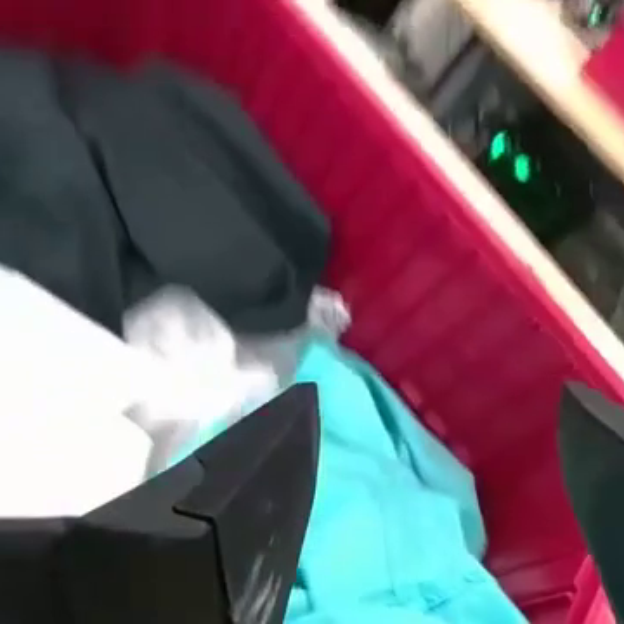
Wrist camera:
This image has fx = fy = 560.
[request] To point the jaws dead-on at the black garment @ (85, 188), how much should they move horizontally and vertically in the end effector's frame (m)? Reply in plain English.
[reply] To aim the arm at the black garment @ (85, 188), jog it 0.188 metres to the left and 0.010 metres up.
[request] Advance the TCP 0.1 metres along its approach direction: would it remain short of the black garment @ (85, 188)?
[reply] Yes
